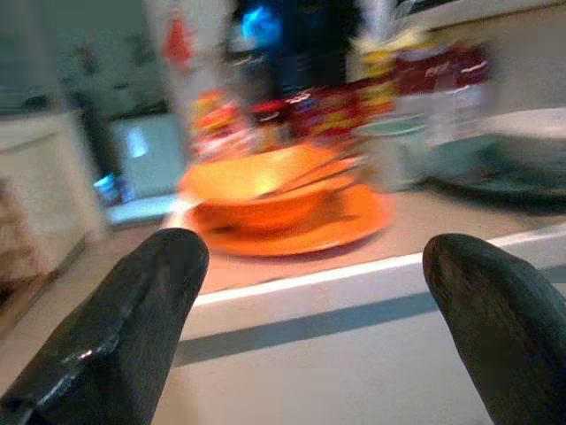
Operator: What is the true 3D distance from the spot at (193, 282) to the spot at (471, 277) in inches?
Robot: 2.6 inches
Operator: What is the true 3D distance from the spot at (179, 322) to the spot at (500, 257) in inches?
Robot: 2.9 inches
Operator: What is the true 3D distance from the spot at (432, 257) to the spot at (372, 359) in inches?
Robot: 9.2 inches
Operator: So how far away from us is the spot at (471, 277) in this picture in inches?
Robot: 3.1 inches
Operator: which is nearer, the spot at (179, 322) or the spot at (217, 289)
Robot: the spot at (179, 322)
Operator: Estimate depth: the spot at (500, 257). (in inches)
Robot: 3.0 inches
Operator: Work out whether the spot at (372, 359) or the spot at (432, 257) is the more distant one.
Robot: the spot at (372, 359)
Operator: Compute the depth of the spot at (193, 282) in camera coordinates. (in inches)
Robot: 3.6 inches
